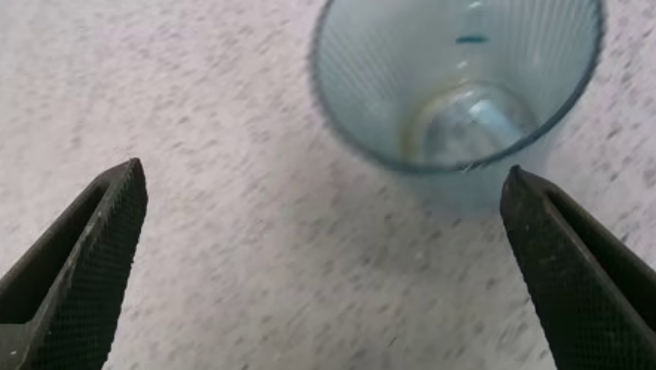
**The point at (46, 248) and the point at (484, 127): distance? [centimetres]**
Close to 21.3 centimetres.

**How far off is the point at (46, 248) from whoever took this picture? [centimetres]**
The depth is 8.2 centimetres.

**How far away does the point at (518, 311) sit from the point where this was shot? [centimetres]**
Roughly 22.3 centimetres from the viewpoint.

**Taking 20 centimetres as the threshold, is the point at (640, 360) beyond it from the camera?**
No.

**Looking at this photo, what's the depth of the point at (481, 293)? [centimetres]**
Around 23.0 centimetres.

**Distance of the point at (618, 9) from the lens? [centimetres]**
The camera is 24.0 centimetres from the point at (618, 9).

